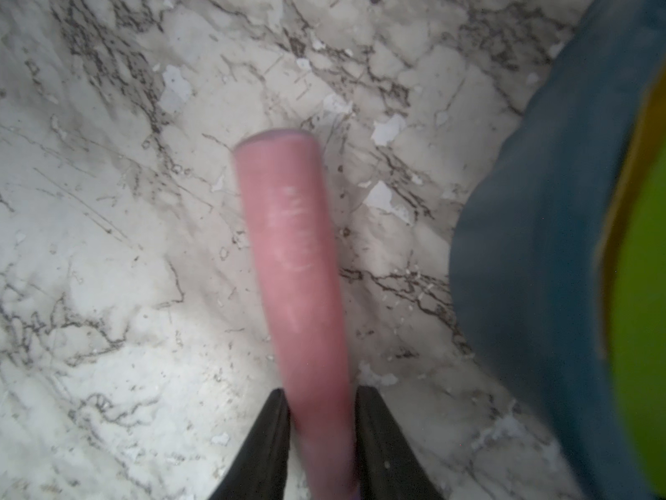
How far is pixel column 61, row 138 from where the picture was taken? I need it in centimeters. 10.1
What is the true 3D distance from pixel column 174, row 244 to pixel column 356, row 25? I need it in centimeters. 10.0
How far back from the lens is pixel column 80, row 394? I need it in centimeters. 9.8
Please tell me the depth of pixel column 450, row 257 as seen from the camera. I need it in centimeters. 10.0
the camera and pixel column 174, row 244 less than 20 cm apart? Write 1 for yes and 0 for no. 1
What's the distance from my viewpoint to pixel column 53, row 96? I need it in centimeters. 10.1
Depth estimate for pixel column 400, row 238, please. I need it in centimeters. 10.0
